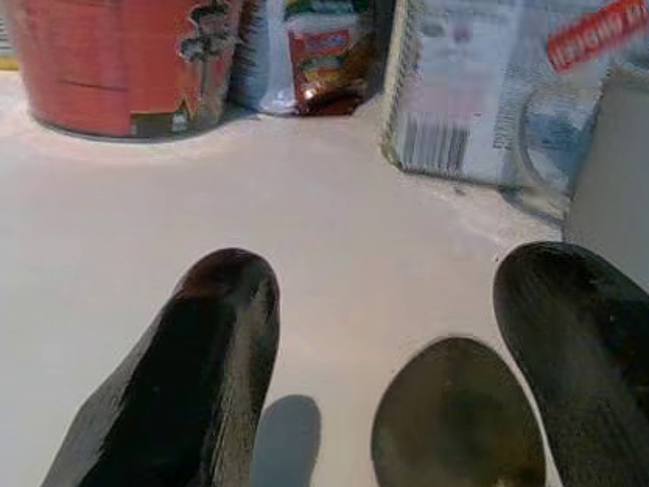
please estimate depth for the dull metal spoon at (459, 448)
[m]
0.148 m
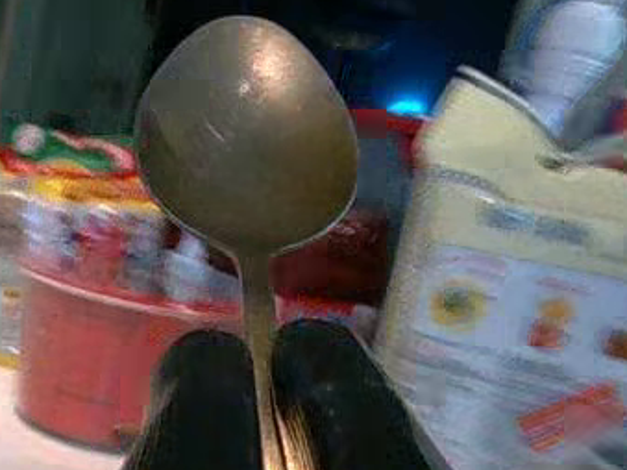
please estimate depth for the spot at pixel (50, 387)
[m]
0.373 m
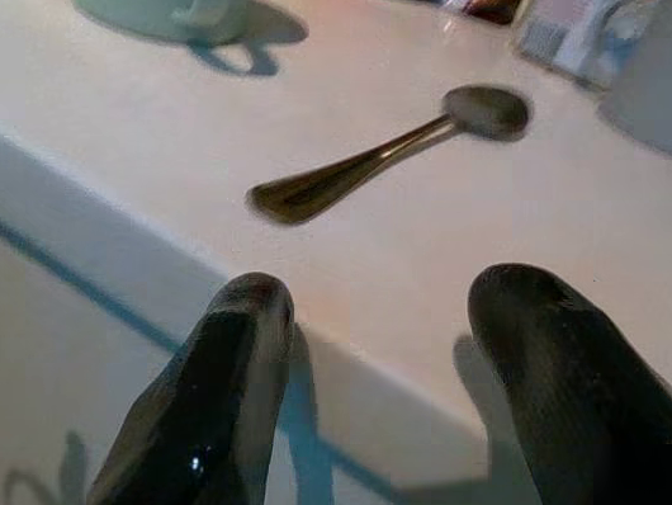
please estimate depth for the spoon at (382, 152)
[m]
0.198 m
